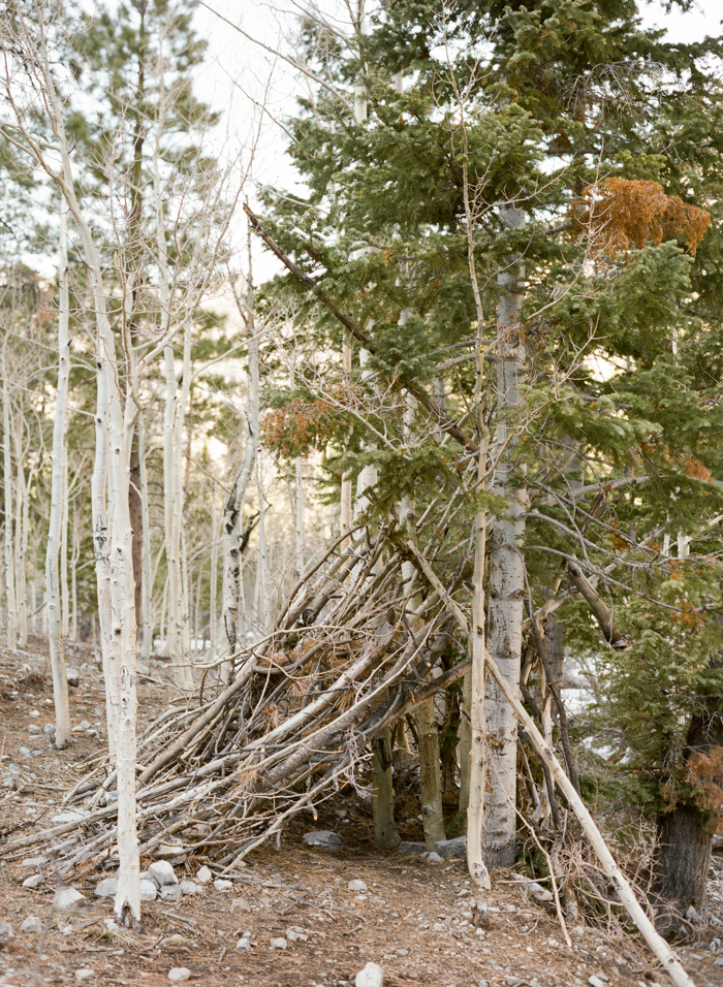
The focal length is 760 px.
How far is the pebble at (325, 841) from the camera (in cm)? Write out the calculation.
Edge pixels: (303, 834), (343, 847)
Physical span ≈ 33.6 cm
Span in the image = √((343 − 303)² + (847 − 834)²) = 42 px
Distance = focal length × physical span / span in the image = 760 × 33.6 / 42 = 608.0 cm
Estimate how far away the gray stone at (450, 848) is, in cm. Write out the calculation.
Edge pixels: (434, 847), (466, 847)
Physical span ≈ 24.6 cm
Span in the image = 466 − 434 = 32 px
Distance = focal length × physical span / span in the image = 760 × 24.6 / 32 = 584.2 cm
